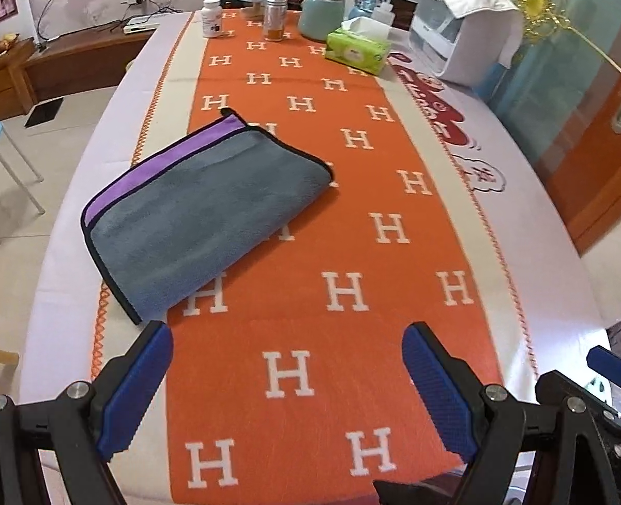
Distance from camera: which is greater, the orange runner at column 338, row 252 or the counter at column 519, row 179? The counter
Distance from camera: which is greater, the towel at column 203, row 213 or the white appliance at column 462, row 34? The white appliance
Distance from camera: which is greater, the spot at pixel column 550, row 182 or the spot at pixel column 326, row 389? The spot at pixel column 550, row 182
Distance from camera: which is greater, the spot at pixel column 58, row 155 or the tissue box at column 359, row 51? The spot at pixel column 58, row 155
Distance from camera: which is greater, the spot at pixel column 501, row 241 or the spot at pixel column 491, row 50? The spot at pixel column 491, row 50
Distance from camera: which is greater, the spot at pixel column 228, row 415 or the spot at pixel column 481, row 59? The spot at pixel column 481, row 59
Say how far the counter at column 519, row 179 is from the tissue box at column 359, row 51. 17.1 inches
